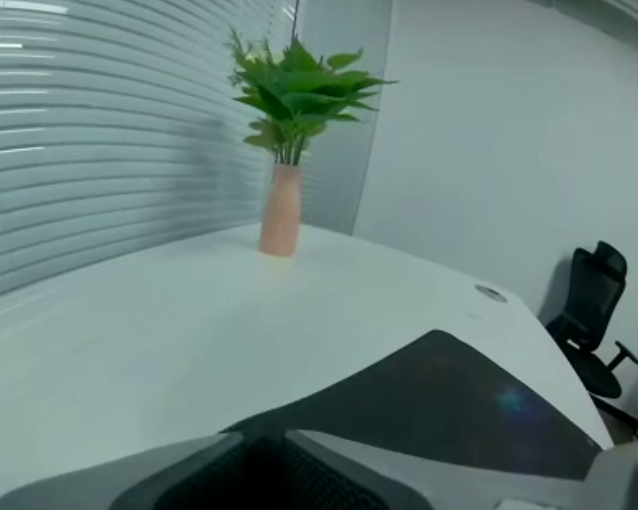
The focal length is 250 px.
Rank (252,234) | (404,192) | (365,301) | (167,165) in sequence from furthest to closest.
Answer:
(404,192) > (252,234) > (167,165) > (365,301)

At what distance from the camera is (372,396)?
0.151m

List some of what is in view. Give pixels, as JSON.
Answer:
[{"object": "swivel chair", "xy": [589, 316]}]

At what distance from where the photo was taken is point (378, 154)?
1.625 m

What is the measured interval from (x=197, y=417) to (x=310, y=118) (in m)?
0.296

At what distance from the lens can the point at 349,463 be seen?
6.3 cm

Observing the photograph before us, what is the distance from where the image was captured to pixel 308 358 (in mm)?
173

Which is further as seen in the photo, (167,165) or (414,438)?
(167,165)

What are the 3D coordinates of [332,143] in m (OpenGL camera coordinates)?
(0.061, 0.428, -0.945)

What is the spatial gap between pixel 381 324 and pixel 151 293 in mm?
235

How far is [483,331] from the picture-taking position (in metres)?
0.294

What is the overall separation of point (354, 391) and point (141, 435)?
0.133m

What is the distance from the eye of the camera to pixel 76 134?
0.655ft

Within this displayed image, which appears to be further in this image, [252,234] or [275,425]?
[252,234]

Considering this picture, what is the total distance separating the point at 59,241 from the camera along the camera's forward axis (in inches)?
7.92

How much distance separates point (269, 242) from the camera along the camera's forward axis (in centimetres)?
36.3

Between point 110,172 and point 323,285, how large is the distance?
317mm

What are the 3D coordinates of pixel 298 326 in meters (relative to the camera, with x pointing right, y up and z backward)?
(-0.017, -0.062, -0.211)
